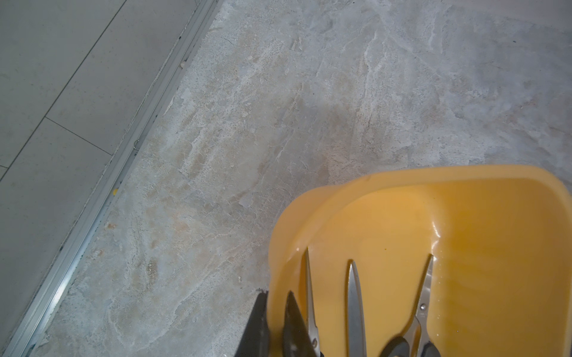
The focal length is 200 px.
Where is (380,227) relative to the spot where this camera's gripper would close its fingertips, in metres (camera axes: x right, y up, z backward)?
(0.079, 0.021, -0.059)

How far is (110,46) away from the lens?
247 millimetres

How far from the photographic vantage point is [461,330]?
0.165 metres

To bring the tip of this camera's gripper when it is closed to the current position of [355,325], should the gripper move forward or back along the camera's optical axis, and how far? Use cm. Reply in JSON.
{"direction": "forward", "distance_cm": 5.8}

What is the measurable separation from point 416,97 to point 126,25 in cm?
38.3

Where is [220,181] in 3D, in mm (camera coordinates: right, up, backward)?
(-68, 7, -233)

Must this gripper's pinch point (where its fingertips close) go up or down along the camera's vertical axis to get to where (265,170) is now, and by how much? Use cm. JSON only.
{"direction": "up", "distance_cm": 6.8}

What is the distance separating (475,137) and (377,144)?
0.397 ft

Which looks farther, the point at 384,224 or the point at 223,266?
the point at 223,266

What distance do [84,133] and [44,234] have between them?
0.119 meters

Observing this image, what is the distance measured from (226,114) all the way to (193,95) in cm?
5.4

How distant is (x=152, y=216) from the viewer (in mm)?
223

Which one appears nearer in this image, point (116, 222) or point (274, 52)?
point (116, 222)

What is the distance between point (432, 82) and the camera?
0.871 ft

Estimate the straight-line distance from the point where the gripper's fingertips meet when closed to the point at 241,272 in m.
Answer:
0.122

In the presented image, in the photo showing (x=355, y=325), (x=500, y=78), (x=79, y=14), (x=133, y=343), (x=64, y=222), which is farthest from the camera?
(x=500, y=78)

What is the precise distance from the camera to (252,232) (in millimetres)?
217

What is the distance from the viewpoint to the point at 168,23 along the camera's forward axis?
12.06 inches

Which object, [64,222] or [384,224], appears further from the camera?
[64,222]

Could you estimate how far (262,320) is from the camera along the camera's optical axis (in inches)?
2.82

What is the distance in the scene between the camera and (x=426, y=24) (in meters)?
0.292

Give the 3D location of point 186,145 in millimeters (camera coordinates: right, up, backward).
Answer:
(-113, 47, -246)

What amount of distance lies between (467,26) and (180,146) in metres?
0.433

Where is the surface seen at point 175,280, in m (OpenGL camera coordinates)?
(-0.105, -0.090, -0.205)

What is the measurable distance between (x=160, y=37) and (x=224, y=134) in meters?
0.191

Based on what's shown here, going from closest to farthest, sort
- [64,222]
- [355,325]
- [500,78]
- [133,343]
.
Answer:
[355,325] → [133,343] → [64,222] → [500,78]

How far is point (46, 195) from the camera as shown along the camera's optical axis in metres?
0.226
